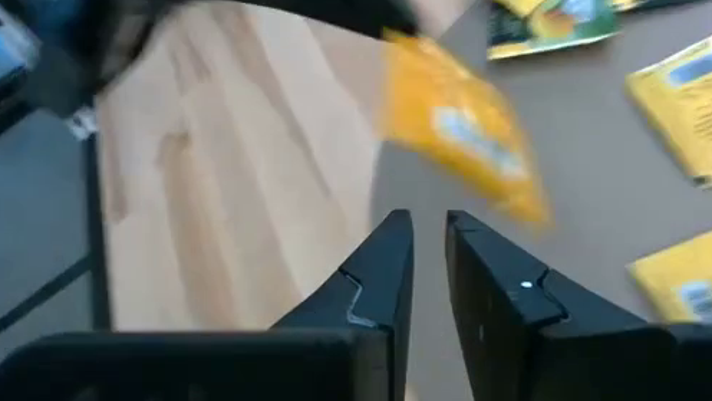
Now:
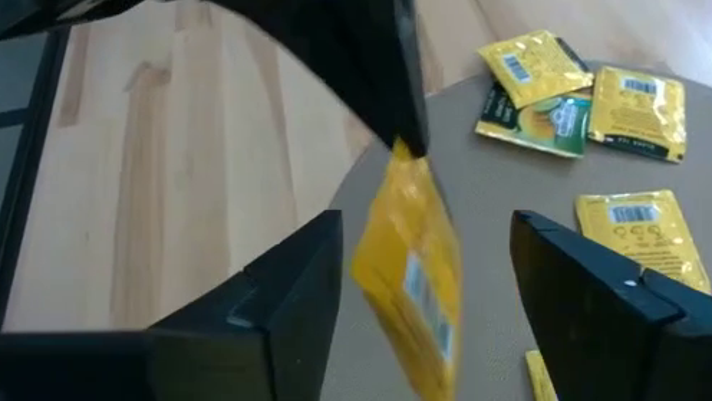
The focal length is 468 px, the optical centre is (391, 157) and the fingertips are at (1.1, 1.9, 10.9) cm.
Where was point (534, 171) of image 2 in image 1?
[568, 71]
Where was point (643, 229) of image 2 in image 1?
out of view
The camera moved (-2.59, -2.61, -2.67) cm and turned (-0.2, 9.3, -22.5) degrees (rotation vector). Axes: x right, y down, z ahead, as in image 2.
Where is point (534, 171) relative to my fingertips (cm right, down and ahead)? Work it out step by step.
In image 1: (568, 71)
Lens distortion: small
Corrected for the turn = (568, 71) rotated by (0.2, -9.3, 22.5) degrees = (506, 130)
Shift in y = 130 - 171 = -41 px
Pixels from centre = 130 - 157 = -27 px
Depth = (focal length × move down - pixels from centre × move ahead) / shift = (468 × (-2.61) - (-27) × (-2.67)) / (-41) = (-1221.48 - 72.09) / (-41) = -1293.57 / (-41) = 31.6 cm
Right of the camera = (x - centre x) × depth / focal length = (534 - 391) × 31.6 / 468 = 9.7 cm
Down from the camera = (y - centre y) × depth / focal length = (171 - 157) × 31.6 / 468 = 0.9 cm
From the fingertips = (right, down, depth) - fingertips = (9.7, 0.9, 31.6) - (1.1, 1.9, 10.9) = (8.6, -1.0, 20.7) cm
Between the fingers? no
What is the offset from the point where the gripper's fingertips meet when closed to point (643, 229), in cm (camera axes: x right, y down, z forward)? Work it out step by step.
In image 1: out of view, so can't triangulate
Depth by eye ≈ 29.0 cm
Right of the camera ≈ 15.8 cm
Down from the camera ≈ 4.5 cm
From the fingertips = (right, down, depth) - fingertips = (15.8, 4.5, 29.0) - (1.1, 1.9, 10.9) = (14.7, 2.6, 18.1) cm
Between the fingers? no
